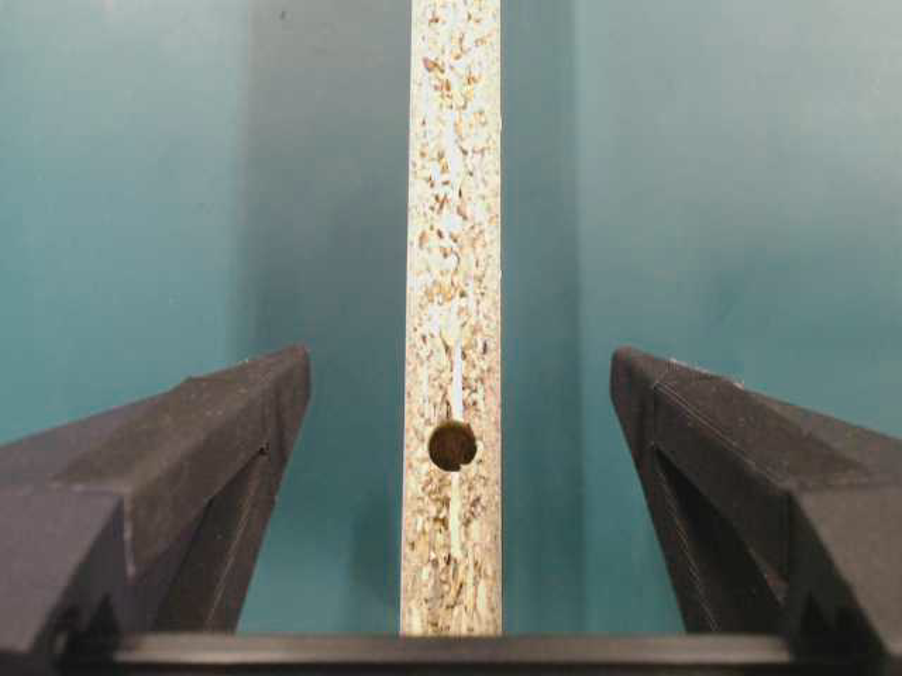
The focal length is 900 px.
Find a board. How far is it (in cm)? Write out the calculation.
Pixel: (454, 211)
Endpoints: (406, 317), (501, 317)
Apparent size = 501 - 406 = 95 px
Real size: about 1.6 cm
Distance = focal length * real size / apparent size = 900 * 1.6 / 95 = 15.2 cm
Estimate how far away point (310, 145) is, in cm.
20.5
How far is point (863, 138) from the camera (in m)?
0.204
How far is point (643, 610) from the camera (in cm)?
18.8
